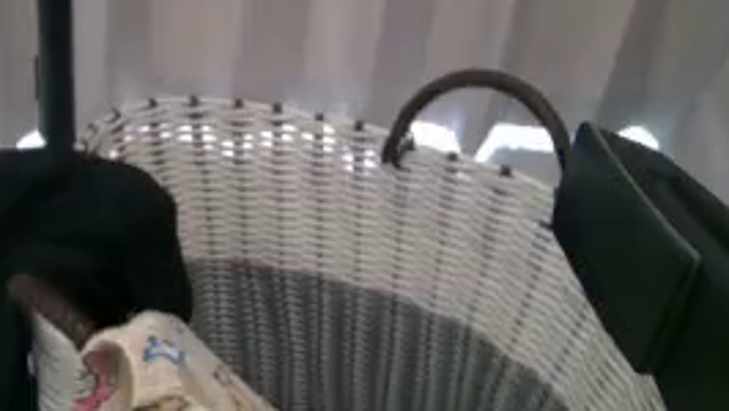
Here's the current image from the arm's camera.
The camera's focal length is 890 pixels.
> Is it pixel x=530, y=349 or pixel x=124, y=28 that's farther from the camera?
pixel x=124, y=28
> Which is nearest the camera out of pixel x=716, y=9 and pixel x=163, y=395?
pixel x=163, y=395
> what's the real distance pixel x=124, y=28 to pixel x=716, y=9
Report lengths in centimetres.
around 90.0 cm
